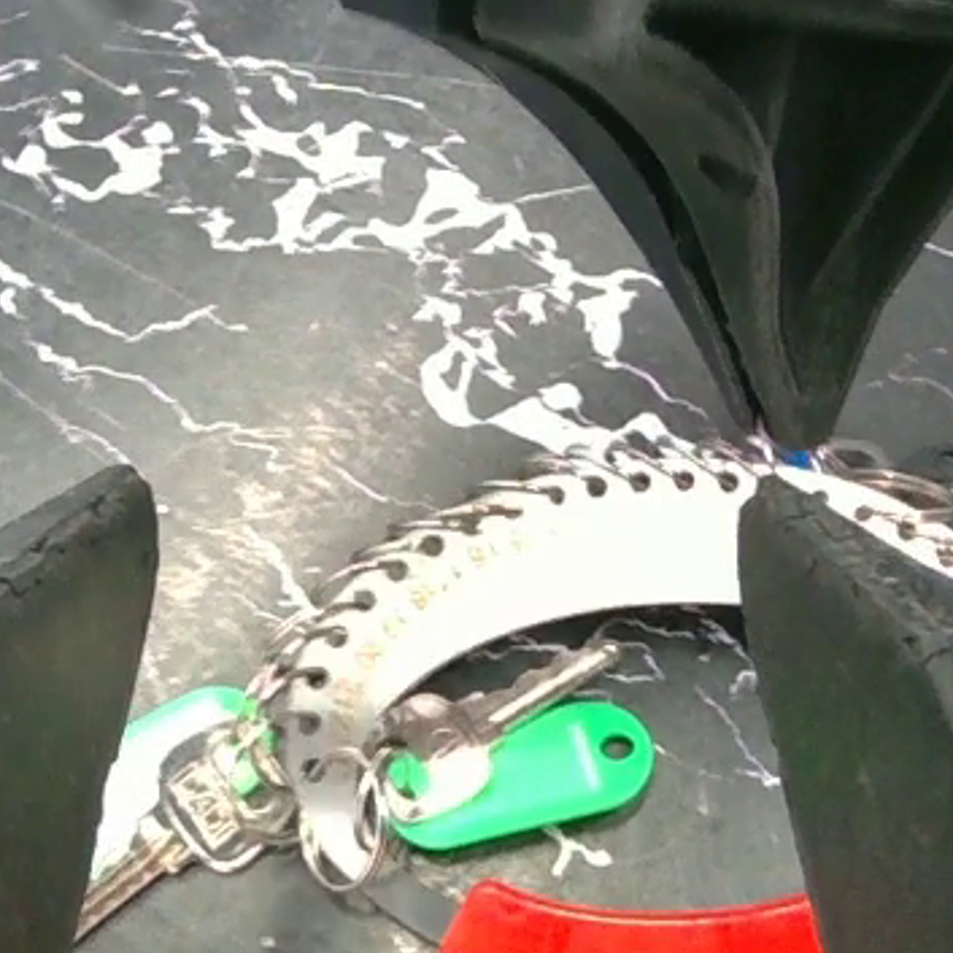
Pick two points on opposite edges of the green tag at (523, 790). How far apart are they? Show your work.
Actual size ~ 1.6 cm
Edge pixels: (510, 736), (533, 830)
Size in pixels = sqrt((533 - 510)**2 + (830 - 736)**2) = 97 px
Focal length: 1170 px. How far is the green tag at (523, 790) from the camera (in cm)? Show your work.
Distance = focal length * actual size / size in pixels = 1170 * 1.6 / 97 = 19.3 cm
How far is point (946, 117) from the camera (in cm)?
18.2
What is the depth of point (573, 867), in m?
0.203
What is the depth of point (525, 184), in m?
0.291
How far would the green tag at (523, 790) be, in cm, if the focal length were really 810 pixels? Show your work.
Distance = focal length * actual size / size in pixels = 810 * 1.6 / 97 = 13.4 cm
